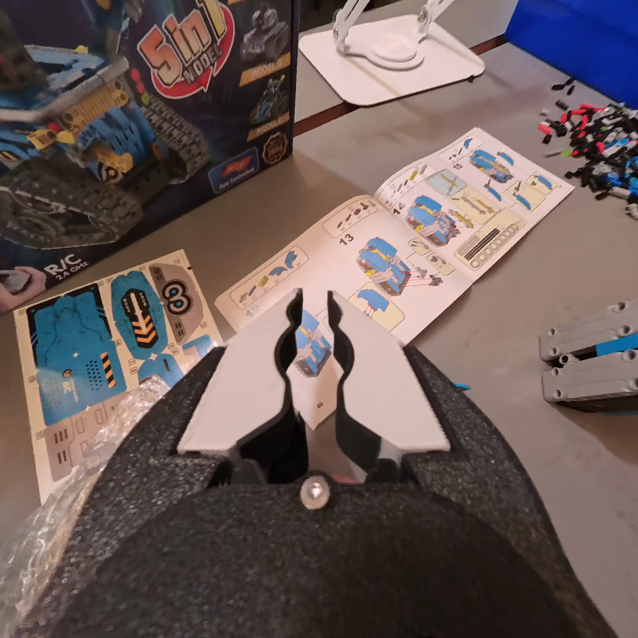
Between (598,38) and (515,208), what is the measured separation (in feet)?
0.979

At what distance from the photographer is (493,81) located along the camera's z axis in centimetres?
36.4

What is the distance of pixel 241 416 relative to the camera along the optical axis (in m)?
0.070

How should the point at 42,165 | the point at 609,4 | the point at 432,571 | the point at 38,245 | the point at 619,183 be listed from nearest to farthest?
1. the point at 432,571
2. the point at 42,165
3. the point at 38,245
4. the point at 619,183
5. the point at 609,4

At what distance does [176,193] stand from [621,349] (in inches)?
13.06

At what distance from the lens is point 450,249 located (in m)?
0.242

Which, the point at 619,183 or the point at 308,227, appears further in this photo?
the point at 619,183

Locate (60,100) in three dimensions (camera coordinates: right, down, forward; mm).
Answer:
(-134, -113, 139)

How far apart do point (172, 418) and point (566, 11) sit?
619mm

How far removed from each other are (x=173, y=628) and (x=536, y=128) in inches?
19.50

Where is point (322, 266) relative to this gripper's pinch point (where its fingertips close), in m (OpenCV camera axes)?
(0.003, -0.029, 0.070)

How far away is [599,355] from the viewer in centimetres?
17.1

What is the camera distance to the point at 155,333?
206mm

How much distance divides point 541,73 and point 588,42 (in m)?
0.049

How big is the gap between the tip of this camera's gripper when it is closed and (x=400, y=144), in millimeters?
257

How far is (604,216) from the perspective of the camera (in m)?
0.278

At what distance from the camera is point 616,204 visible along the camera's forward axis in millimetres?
287

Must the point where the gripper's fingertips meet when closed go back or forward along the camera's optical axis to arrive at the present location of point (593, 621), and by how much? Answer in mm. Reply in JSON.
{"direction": "back", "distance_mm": 112}

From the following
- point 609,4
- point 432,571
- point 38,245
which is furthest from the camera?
point 609,4

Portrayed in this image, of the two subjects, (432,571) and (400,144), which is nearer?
(432,571)

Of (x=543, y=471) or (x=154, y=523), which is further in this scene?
(x=543, y=471)

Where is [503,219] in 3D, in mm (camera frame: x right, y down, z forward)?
(176, -95, 255)

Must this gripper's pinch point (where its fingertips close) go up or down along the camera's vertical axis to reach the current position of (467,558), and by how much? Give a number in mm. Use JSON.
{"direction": "down", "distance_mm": 53}

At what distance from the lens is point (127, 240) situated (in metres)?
0.228

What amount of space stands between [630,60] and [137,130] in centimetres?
56.1

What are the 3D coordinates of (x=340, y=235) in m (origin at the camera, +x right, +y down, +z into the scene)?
(0.018, -0.071, 0.229)

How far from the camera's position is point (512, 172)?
293mm
